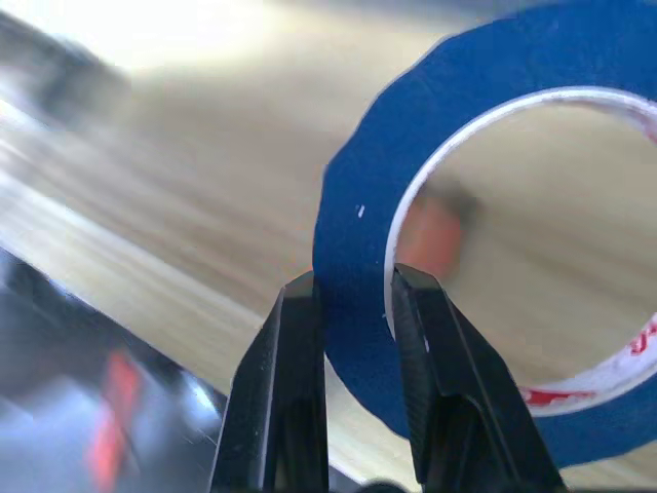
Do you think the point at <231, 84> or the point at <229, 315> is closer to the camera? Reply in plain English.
The point at <229, 315>, I think.
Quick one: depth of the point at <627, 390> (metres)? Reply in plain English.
0.10 meters, roughly.
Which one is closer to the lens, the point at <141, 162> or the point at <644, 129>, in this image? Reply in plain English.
That would be the point at <644, 129>.
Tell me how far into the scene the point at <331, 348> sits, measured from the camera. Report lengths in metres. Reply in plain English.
I'd estimate 0.10 meters.
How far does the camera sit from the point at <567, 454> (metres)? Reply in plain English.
0.10 meters.
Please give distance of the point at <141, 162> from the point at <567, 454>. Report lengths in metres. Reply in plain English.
The distance is about 0.33 meters.
